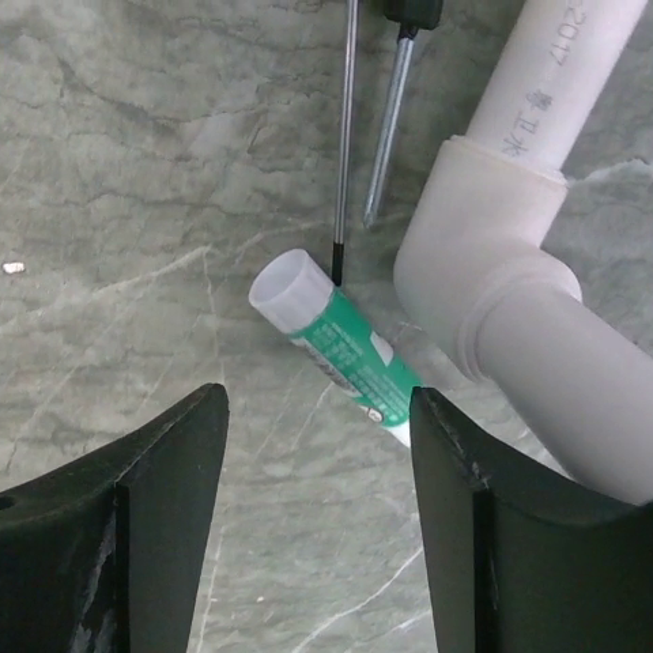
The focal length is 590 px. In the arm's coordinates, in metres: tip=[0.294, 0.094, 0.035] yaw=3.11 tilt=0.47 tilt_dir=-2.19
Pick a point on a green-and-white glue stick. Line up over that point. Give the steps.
Green-and-white glue stick: pixel (299, 302)
Spot straight below the gripper: (304, 363)
Error right in the image ≈ -0.001 m
Error up in the image ≈ 0.021 m
Image right, in the arm's axes = (cos(yaw), sin(yaw)) = (cos(3.11), sin(3.11)) = (-1.000, 0.032)
Image up, in the arm's axes = (-sin(yaw), cos(yaw)) = (-0.032, -1.000)
Move = error right × image right + error up × image up = -0.001 × (-1.000, 0.032) + 0.021 × (-0.032, -1.000) = (0.000, -0.021) m
Target = tip + move = (0.294, 0.094) + (0.000, -0.021) = (0.294, 0.073) m
Distance to move = √(0.000² + (-0.021)²) = 0.021 m
Lined up to begin with (within 0.02 m)? 0.021 ≥ 0.02, so no
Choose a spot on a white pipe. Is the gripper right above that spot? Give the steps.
White pipe: pixel (573, 33)
Spot straight below the gripper: (304, 363)
Error right in the image ≈ 0.061 m
Error up in the image ≈ 0.083 m
Image right, in the arm's axes = (cos(yaw), sin(yaw)) = (cos(3.11), sin(3.11)) = (-1.000, 0.032)
Image up, in the arm's axes = (-sin(yaw), cos(yaw)) = (-0.032, -1.000)
Move = error right × image right + error up × image up = 0.061 × (-1.000, 0.032) + 0.083 × (-0.032, -1.000) = (-0.064, -0.081) m
Target = tip + move = (0.294, 0.094) + (-0.064, -0.081) = (0.230, 0.013) m
Distance to move = √((-0.064)² + (-0.081)²) = 0.103 m
Lined up (within 0.02 m)? 0.103 ≥ 0.02, so no
